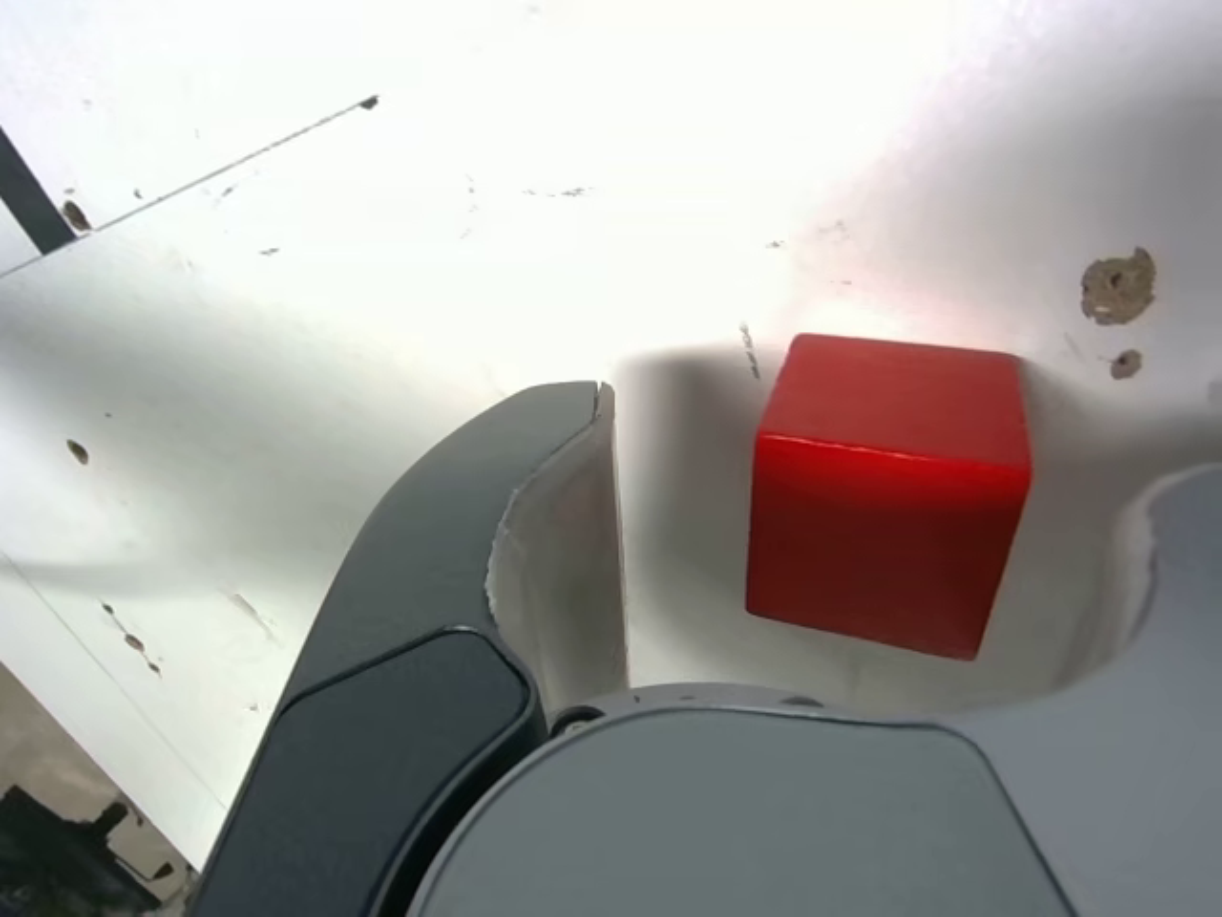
Rotate this picture by 180°. Which side is the black strip on relative to the red cube at (892, 459), left or right? right
If a level laser beam moves upward across the image from its bottom, which of the red cube at (892, 459) or the black strip does it cross first? the red cube
If a robot mixed up left and right and fetched what it thought was the left one of the black strip and the red cube at (892, 459) in this image, which would it bring, the black strip or the red cube at (892, 459)? the red cube
Pulled directly away from the camera, would the red cube at (892, 459) lead the way ahead of the black strip? no
If the red cube at (892, 459) and the black strip swapped places, would the red cube at (892, 459) end up farther from the camera than it is now? yes
